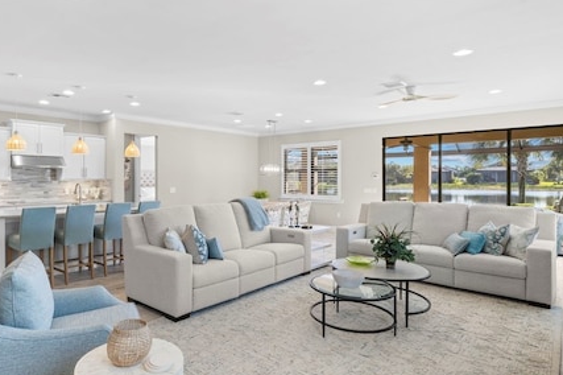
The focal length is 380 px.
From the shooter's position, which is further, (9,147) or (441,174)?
(441,174)

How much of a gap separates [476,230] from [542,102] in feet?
10.6

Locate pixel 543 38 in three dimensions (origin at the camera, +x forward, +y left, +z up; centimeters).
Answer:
(379, -232, 133)

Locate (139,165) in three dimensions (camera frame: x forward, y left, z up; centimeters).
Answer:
(812, 316, 48)

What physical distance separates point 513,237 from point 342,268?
7.26 feet

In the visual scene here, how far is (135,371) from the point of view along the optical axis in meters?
1.39

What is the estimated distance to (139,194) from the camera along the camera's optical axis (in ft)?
26.7

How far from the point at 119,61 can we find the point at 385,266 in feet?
11.4

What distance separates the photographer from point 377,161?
28.9ft

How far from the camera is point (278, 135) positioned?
10.5 m

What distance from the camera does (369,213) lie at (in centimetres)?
580

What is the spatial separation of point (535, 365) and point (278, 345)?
178 centimetres

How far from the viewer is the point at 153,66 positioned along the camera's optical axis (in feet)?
13.9

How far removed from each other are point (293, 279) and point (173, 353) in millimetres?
3364

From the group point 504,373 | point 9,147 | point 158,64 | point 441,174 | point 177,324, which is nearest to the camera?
point 504,373

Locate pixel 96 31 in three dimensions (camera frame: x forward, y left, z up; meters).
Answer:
(3.18, 1.62, 1.37)

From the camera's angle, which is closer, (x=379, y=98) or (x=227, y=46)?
(x=227, y=46)

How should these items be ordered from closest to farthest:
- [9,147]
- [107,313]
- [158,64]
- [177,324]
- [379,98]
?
[107,313] < [177,324] < [158,64] < [9,147] < [379,98]

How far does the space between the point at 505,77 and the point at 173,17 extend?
4162 millimetres

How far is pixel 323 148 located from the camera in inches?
383

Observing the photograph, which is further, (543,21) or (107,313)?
(543,21)

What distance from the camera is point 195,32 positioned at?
10.8 feet

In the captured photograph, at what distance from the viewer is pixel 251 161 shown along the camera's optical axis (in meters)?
10.6
